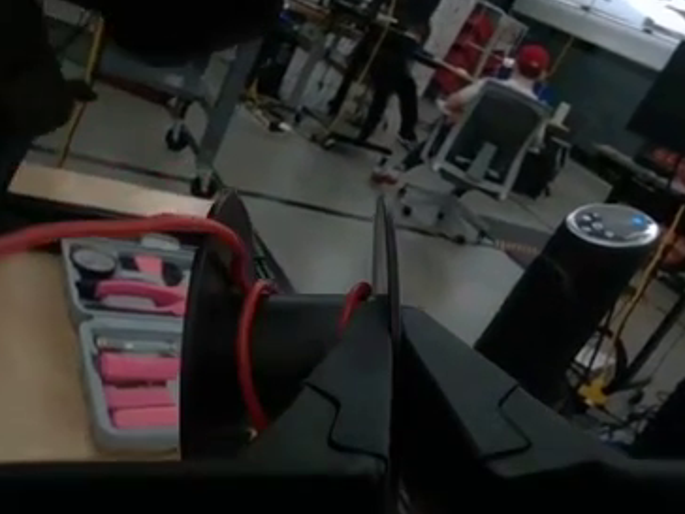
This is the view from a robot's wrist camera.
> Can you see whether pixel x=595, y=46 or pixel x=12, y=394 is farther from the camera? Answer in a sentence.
Comparing pixel x=12, y=394 and pixel x=595, y=46, the more distant object is pixel x=595, y=46.
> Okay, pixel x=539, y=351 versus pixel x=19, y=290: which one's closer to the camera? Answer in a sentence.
Of pixel x=19, y=290 and pixel x=539, y=351, the one nearer the lens is pixel x=19, y=290.
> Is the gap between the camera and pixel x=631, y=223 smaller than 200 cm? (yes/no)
yes
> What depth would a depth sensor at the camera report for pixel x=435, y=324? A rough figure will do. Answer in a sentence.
Along the camera's viewing axis, pixel x=435, y=324 is 10 cm out.
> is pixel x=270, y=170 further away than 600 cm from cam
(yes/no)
no
